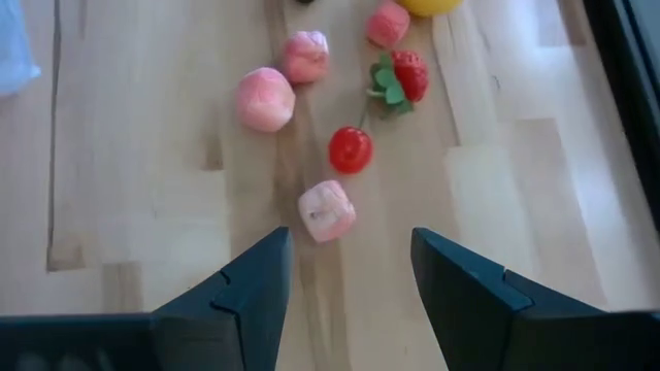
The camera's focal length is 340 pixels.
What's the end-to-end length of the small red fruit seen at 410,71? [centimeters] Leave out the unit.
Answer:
2.8
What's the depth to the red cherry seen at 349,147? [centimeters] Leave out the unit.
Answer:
18.1
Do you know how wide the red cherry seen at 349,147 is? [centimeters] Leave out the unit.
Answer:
2.4
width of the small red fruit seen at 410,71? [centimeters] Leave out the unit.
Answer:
1.8
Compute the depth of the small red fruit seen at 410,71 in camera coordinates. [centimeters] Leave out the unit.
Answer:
18.7
